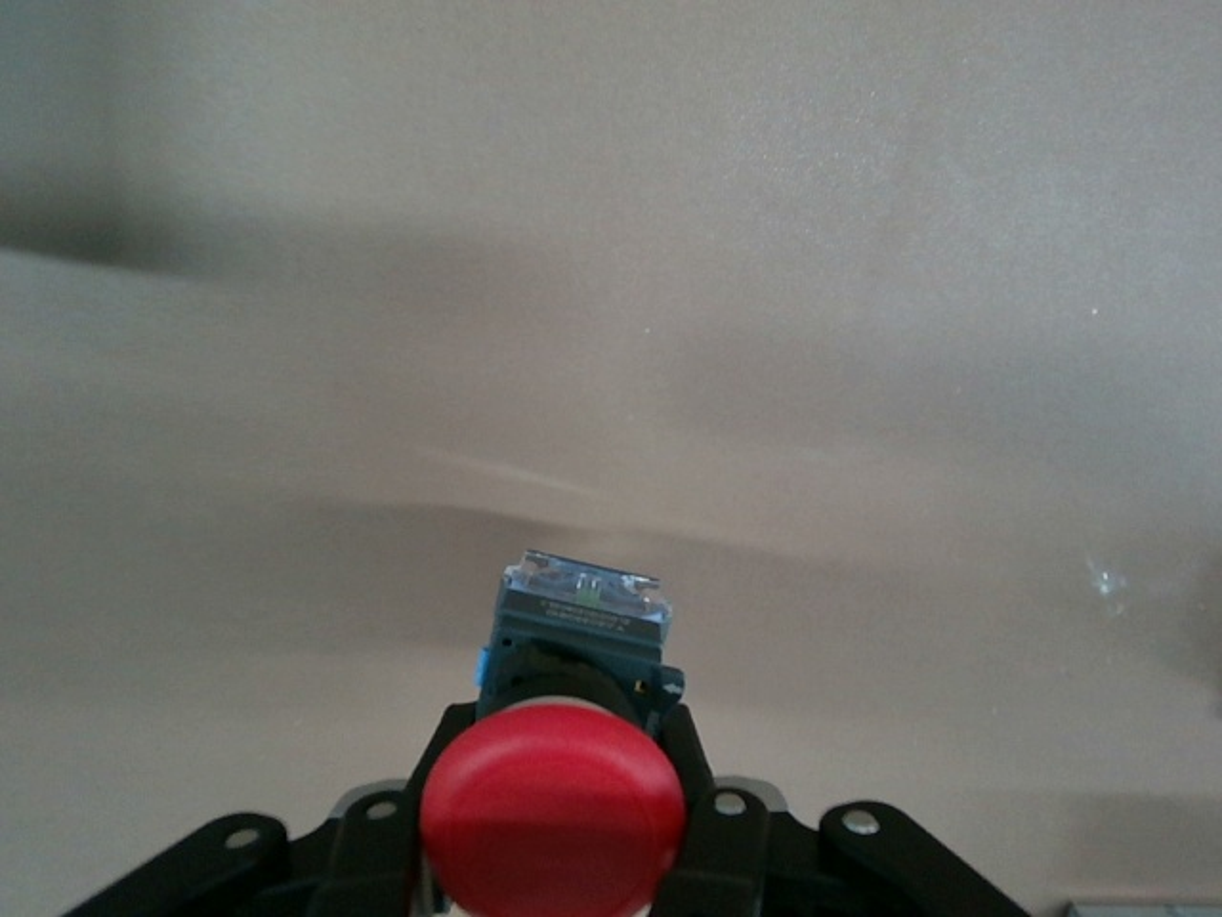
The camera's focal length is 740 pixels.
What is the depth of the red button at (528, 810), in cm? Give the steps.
Actual span ≈ 3.9 cm
Edges: (422, 810), (684, 810)
Apparent span = 684 − 422 = 262 px
Distance = focal length × actual span / apparent span = 740 × 3.9 / 262 = 11.0 cm
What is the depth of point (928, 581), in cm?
22.8
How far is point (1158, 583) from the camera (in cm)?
23.5
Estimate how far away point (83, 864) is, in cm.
23.8
